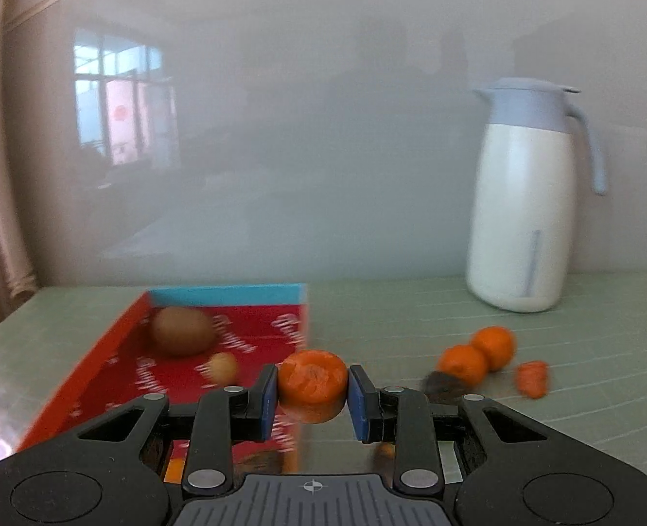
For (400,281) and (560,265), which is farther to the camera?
(400,281)

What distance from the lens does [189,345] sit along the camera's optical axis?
1.028 ft

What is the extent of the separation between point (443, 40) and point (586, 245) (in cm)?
37.2

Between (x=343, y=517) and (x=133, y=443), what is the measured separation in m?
0.049

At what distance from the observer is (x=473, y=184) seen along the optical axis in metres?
0.459

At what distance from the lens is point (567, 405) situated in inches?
9.32

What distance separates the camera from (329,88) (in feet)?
1.414

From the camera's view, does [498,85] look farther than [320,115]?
No

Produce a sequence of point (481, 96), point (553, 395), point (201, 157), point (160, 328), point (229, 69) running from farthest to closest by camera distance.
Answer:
1. point (201, 157)
2. point (229, 69)
3. point (481, 96)
4. point (160, 328)
5. point (553, 395)

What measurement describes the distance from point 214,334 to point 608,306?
0.482 m

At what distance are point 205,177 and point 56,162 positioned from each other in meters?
0.290

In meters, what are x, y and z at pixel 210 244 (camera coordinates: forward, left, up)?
(0.512, 0.164, 0.028)

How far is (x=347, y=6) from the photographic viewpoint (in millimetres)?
389

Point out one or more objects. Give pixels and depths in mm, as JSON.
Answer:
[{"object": "stubby orange carrot chunk", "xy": [312, 385], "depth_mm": 123}, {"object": "brown rounded kiwi-like fruit", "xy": [182, 332], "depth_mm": 309}, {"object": "small tan round fruit", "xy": [223, 368], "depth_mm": 279}, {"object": "red printed cardboard box", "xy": [119, 363], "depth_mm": 274}, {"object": "pale green gridded table mat", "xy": [386, 320], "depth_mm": 387}]

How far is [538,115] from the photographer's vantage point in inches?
12.33

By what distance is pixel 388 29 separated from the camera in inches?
15.63

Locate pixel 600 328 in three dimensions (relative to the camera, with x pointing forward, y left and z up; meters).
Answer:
(0.330, -0.324, -0.070)

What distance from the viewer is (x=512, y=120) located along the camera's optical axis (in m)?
0.330
